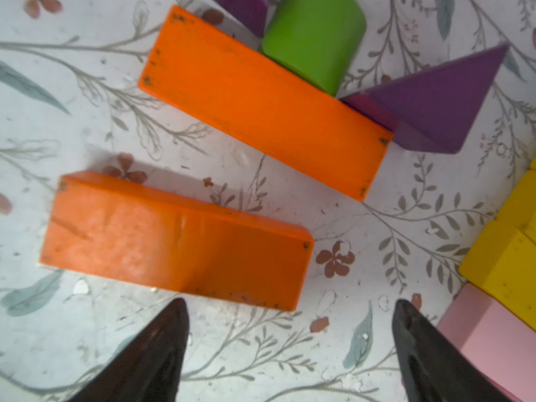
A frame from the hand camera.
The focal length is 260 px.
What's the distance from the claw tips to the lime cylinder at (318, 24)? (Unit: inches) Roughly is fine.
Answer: Distance is 4 inches.
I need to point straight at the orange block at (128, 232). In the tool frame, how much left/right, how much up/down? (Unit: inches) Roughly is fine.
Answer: The gripper should go 2 inches left and 1 inch up.
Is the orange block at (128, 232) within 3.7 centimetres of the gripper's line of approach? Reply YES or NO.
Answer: NO
